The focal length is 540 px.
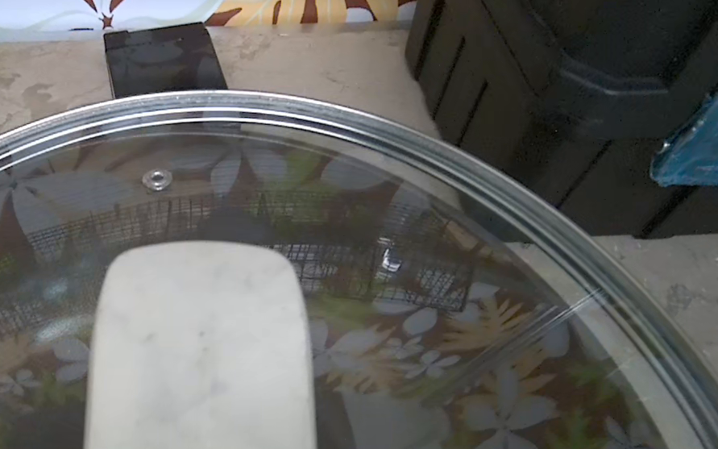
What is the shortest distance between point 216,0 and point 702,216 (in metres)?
0.371

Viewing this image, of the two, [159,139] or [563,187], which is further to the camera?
[563,187]

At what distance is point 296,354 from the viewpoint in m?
0.093

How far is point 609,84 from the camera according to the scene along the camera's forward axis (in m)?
0.274

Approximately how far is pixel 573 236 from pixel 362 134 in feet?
0.212

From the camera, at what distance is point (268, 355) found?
0.299 ft

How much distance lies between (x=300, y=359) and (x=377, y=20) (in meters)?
0.481

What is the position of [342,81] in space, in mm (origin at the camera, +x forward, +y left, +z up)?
(440, 18, 100)

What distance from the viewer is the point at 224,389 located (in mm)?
85

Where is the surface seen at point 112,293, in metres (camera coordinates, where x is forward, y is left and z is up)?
(0.090, 0.044, -0.011)

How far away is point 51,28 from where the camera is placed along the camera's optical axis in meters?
0.444

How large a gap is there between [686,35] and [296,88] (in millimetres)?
234

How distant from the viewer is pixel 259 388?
0.287ft

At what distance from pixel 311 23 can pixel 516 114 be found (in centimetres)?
25.1

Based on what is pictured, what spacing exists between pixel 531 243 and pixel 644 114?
139mm

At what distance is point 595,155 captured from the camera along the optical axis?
1.015ft

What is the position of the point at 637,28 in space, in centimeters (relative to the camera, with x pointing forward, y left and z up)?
(26.5, -10.2, 6.9)

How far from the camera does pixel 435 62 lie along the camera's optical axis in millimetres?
417

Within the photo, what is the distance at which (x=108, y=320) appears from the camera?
87 mm
